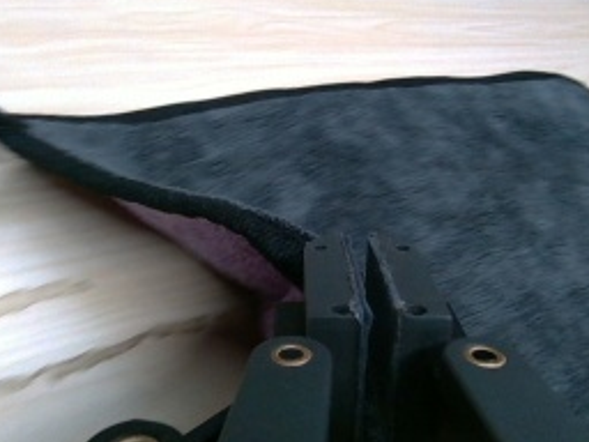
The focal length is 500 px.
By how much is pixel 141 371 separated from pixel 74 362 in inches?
0.73

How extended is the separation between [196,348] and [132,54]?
14.7 cm

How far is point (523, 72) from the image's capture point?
0.359 m

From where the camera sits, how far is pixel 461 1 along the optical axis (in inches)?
16.74

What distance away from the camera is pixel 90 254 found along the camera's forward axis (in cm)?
16.4

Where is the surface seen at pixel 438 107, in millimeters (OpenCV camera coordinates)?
(84, -67, 292)

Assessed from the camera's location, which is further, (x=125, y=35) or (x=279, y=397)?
(x=125, y=35)

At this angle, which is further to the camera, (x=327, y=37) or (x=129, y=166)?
(x=327, y=37)

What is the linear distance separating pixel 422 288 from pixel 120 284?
0.109 meters

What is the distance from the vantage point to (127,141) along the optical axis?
0.647 feet

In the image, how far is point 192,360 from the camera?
0.153 metres

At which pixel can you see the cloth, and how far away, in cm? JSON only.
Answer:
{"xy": [470, 183], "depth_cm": 25.7}

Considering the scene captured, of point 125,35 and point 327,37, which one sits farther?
point 327,37

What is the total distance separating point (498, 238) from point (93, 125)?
0.186 metres

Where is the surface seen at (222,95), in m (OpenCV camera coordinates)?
(-0.034, -0.059, 0.237)

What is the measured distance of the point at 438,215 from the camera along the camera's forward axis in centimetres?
23.3

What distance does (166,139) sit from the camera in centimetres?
20.7

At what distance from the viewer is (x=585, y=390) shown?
0.643 feet
